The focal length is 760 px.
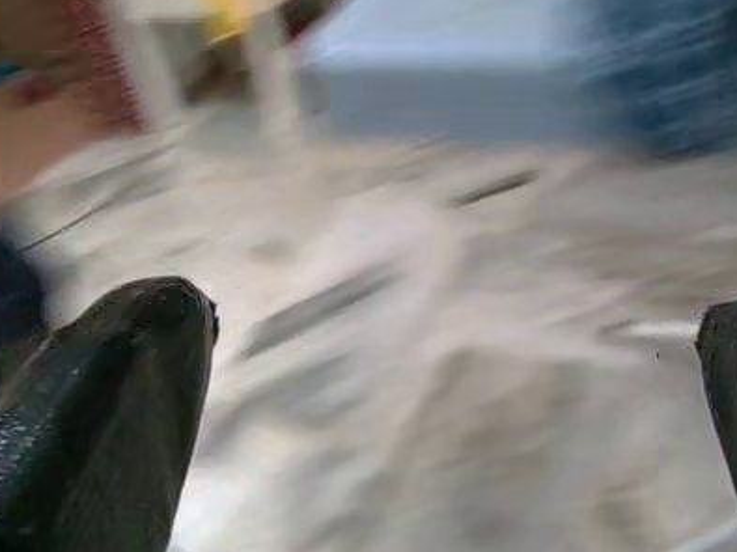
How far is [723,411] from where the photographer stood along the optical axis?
9.5 centimetres

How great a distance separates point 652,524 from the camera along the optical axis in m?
0.92

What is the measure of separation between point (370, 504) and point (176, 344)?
989 millimetres

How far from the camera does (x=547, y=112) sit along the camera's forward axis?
0.33 meters

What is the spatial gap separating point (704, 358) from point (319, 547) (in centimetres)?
95.2

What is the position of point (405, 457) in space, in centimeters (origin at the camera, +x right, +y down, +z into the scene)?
(5.2, 25.9, 107.3)

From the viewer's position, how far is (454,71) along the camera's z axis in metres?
0.34

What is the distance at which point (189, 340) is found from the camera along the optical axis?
0.288ft

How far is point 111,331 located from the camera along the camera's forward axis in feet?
0.26

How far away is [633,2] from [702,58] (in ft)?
0.13

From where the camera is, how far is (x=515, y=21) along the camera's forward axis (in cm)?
34.9

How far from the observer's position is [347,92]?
0.37 meters

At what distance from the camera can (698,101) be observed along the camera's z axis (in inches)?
10.27

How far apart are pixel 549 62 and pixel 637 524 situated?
0.78 meters

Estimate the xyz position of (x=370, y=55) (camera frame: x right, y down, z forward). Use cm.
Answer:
(0.1, -10.1, 35.6)

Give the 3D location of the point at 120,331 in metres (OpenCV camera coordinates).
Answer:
(-0.025, 0.006, 0.080)
